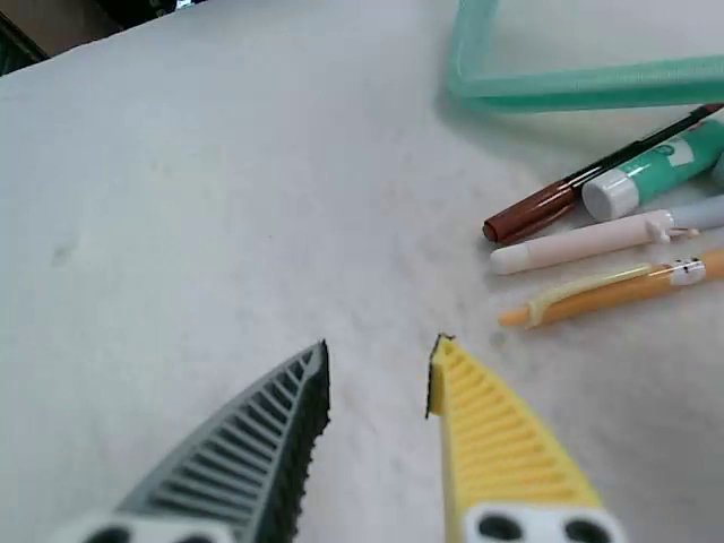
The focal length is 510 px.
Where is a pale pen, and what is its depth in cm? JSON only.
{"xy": [583, 242], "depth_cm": 20.4}
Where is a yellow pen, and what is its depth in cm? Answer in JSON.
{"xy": [617, 290], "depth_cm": 19.0}
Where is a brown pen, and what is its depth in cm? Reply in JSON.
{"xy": [543, 204], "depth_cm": 21.6}
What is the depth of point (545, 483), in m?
0.09
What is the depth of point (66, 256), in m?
0.28
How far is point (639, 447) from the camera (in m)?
0.17
